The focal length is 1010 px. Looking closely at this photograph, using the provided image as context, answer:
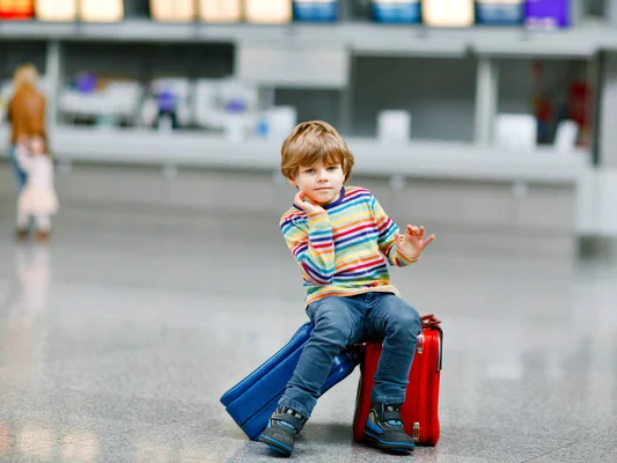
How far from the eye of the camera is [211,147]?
1323 centimetres

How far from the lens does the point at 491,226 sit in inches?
494

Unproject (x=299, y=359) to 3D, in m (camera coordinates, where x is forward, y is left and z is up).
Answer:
(3.18, 0.03, -0.40)

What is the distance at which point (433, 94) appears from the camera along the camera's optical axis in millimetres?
14306

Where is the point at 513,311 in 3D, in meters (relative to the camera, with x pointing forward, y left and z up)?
(6.85, -1.39, -0.55)

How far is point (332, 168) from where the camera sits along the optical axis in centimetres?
326

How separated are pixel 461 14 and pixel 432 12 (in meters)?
0.37

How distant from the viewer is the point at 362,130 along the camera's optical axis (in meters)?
14.6

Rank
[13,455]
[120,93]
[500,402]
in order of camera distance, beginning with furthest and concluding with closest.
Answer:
[120,93]
[500,402]
[13,455]

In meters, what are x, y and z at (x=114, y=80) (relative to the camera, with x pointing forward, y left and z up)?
(14.58, 2.82, 2.19)

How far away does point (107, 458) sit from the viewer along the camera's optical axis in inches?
113

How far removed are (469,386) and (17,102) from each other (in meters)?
7.42

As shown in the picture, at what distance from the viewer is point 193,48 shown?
569 inches

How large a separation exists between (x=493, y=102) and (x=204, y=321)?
26.5 feet

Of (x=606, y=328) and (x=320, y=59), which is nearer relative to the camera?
(x=606, y=328)

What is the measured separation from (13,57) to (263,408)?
13.1m

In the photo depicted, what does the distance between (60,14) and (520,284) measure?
8445 millimetres

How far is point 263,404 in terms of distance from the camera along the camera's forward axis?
10.6 feet

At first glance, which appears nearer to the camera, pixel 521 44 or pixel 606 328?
pixel 606 328

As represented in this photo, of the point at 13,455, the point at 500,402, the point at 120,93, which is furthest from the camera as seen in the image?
the point at 120,93

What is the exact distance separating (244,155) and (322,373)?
399 inches

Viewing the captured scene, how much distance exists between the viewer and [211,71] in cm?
1445

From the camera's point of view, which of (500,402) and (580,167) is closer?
(500,402)
